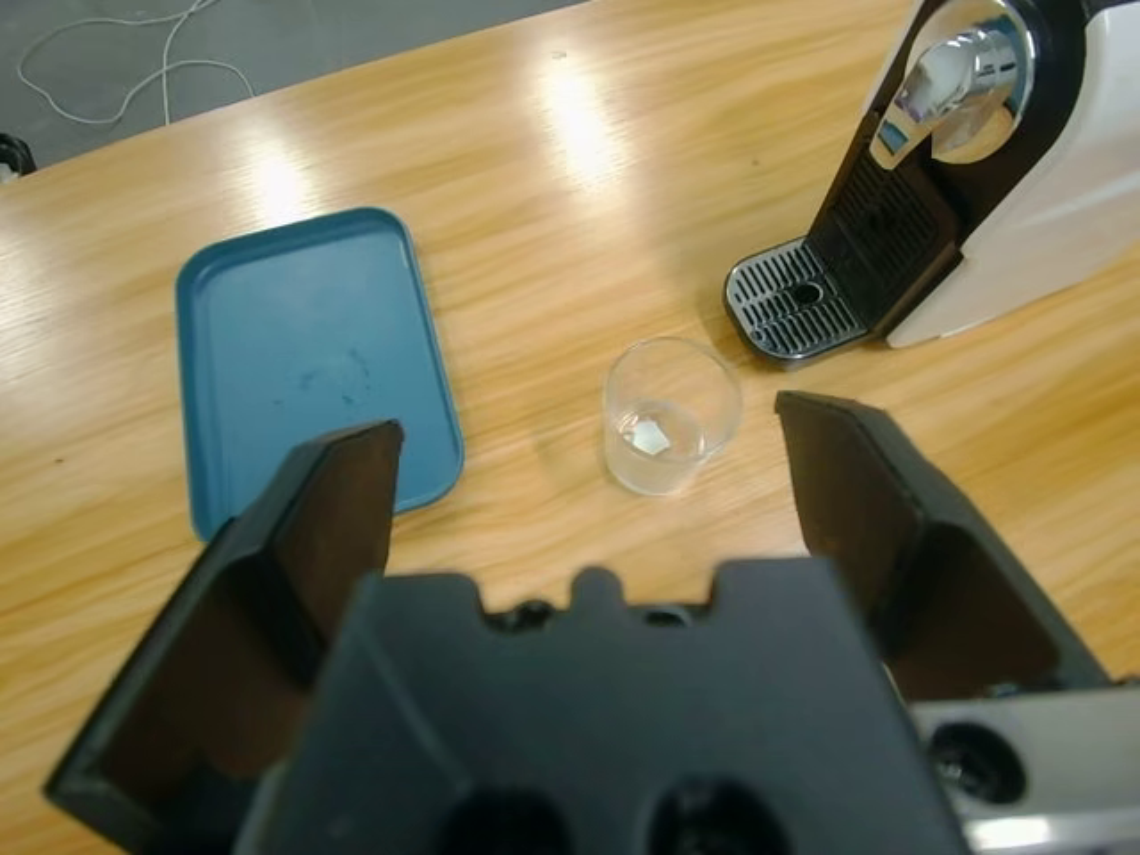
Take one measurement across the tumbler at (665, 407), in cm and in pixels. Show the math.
Actual span ≈ 9.4 cm
Edge pixels: (608, 465), (718, 355)
Span in the image = sqrt((718 - 608)^2 + (465 - 355)^2) = 156 px
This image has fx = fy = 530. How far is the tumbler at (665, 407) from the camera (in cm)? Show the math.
Depth = focal length * actual span / span in the image = 530 * 9.4 / 156 = 31.9 cm
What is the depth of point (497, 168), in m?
0.42
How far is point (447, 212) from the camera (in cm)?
40.7
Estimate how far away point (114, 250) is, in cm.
40.0
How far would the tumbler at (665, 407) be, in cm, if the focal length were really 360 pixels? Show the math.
Depth = focal length * actual span / span in the image = 360 * 9.4 / 156 = 21.7 cm
